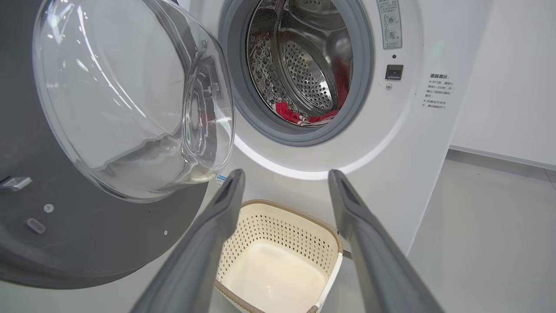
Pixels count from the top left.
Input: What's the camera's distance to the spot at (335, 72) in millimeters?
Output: 687 mm
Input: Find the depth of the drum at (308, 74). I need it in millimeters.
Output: 746 mm
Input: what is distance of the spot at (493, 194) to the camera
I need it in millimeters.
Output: 693 mm
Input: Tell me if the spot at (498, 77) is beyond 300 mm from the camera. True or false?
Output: True
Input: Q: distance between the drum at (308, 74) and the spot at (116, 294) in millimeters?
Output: 853 mm
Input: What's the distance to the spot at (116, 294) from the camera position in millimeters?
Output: 520 mm
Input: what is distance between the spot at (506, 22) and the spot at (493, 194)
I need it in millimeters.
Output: 517 mm
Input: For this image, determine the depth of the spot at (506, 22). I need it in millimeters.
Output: 555 mm
